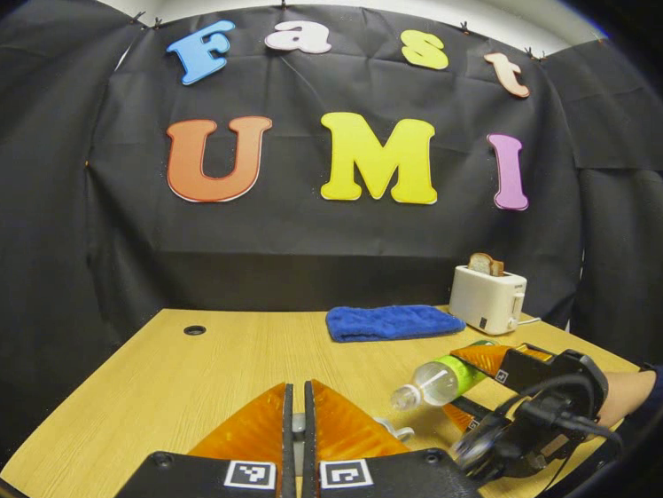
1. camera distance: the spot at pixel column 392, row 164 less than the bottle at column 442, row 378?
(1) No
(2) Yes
(1)
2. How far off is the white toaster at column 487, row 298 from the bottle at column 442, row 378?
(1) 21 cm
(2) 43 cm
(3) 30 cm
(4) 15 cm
(2)
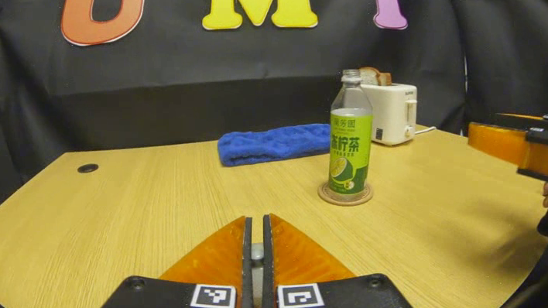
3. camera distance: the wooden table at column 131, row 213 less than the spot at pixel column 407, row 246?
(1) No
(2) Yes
(1)
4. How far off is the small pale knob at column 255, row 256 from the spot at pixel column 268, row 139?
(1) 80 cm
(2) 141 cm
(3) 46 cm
(3)
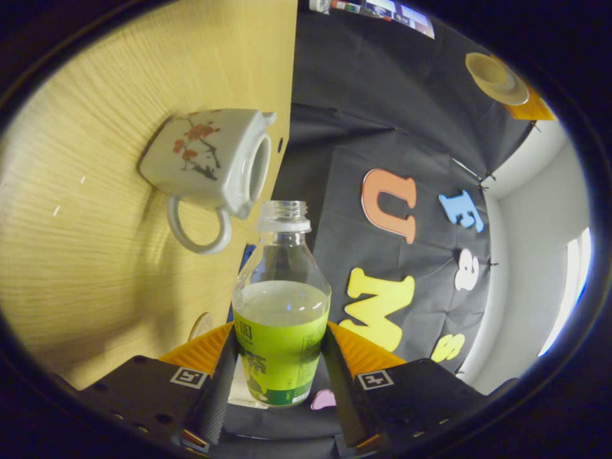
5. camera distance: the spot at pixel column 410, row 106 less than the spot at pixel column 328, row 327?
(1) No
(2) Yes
(1)
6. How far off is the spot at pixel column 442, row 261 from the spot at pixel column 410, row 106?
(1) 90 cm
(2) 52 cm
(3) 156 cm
(1)
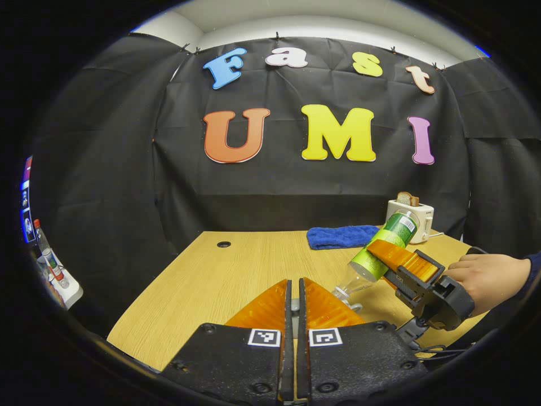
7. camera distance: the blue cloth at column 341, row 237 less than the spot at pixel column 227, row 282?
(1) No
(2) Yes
(1)
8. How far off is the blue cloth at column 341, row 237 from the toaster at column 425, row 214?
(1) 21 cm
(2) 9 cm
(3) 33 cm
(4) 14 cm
(3)
